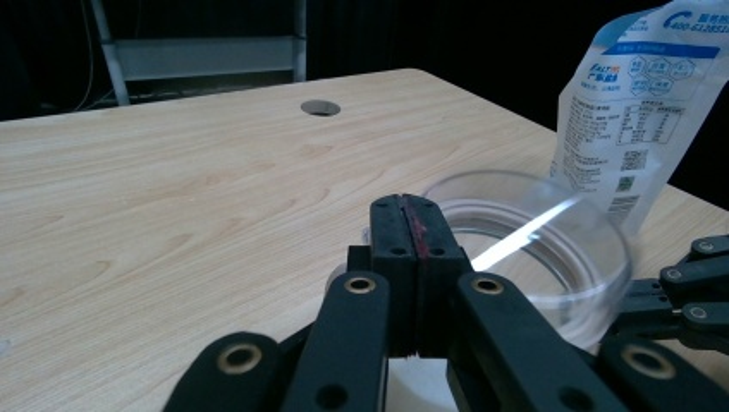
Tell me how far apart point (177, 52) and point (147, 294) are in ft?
4.82

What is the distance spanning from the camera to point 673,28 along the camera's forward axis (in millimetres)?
216

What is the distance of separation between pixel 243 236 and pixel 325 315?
0.725 ft

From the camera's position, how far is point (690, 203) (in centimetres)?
38.8

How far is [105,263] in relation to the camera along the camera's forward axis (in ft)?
0.77

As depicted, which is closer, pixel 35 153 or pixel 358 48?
pixel 35 153

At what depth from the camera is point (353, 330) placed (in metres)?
0.06

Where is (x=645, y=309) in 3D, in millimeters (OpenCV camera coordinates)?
(126, 46, 166)

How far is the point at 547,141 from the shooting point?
18.36 inches

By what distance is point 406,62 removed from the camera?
1582 mm

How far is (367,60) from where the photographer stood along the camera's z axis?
1.88m

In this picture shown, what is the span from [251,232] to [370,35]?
1745 millimetres

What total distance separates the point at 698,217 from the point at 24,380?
1.746ft

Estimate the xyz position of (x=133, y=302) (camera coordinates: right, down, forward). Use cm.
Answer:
(-13.3, 5.6, 21.3)

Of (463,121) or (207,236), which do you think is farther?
(463,121)

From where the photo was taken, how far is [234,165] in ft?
1.11

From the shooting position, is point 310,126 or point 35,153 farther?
point 310,126
